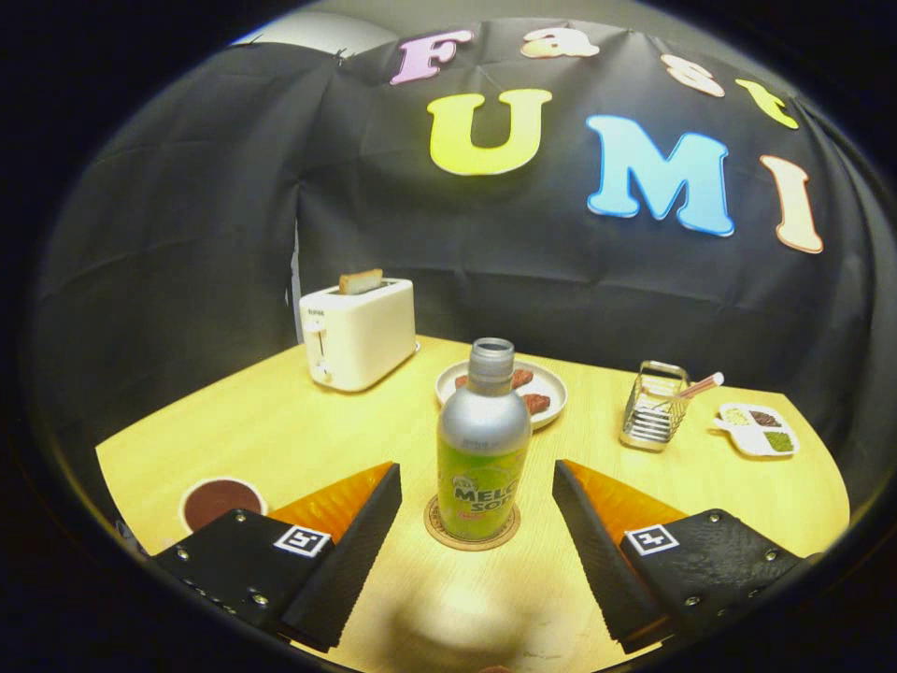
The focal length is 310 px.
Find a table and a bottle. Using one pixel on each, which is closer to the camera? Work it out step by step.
Table: pixel (293, 430), depth: about 34.8 cm
Bottle: pixel (482, 442), depth: about 16.0 cm
Comparison: 16.0 < 34.8
Closer to the camera: bottle
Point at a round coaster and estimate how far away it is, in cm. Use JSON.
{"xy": [471, 545], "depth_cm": 21.2}
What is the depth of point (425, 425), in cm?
39.1
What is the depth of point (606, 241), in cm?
55.7
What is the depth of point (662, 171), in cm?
44.4
